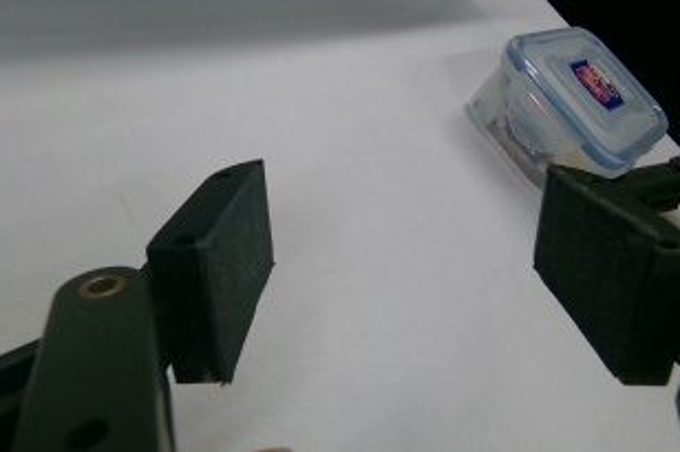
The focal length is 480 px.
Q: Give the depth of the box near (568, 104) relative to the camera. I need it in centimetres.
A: Relative to the camera, the box near (568, 104) sits at a depth of 25.9 cm.
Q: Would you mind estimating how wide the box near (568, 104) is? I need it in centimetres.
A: The box near (568, 104) is approximately 9.4 cm in width.
